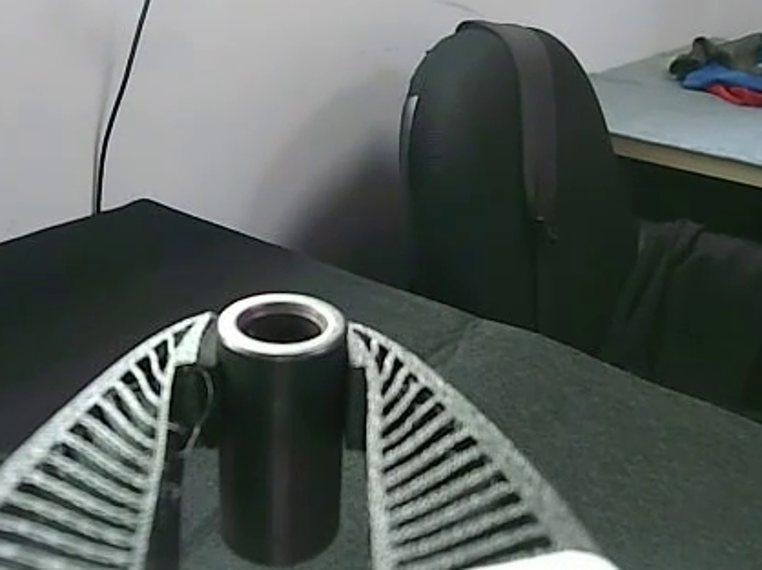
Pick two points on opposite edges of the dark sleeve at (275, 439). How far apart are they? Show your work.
Physical span ≈ 4.2 cm
Edges: (268, 564), (285, 294)
Span in pixels = √((285 − 268)² + (564 − 294)²) = 271 px
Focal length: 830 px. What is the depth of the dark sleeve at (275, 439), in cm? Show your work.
Depth = focal length × physical span ÷ span in pixels = 830 × 4.2 ÷ 271 = 12.9 cm
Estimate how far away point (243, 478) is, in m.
0.126
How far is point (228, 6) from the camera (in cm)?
68.7
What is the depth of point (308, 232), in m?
0.854
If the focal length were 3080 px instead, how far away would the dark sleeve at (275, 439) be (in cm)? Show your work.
Depth = focal length × physical span ÷ span in pixels = 3080 × 4.2 ÷ 271 = 47.7 cm
